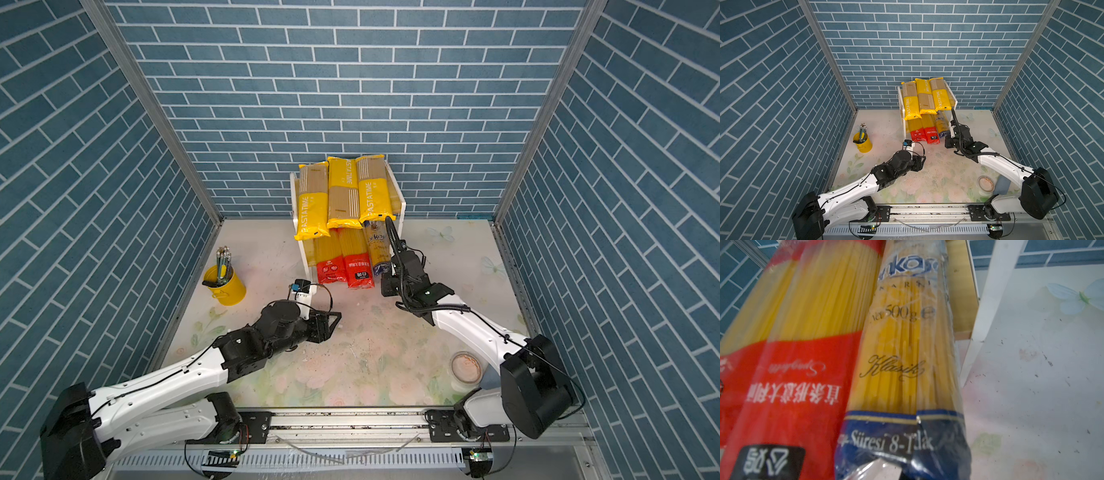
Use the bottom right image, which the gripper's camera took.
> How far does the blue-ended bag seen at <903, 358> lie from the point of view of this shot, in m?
0.087
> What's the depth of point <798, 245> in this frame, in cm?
17.7
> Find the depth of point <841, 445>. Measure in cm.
7.6
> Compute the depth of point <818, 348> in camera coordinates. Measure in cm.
10.2
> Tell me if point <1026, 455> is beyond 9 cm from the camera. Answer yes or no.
yes
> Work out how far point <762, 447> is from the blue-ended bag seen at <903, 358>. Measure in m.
0.089
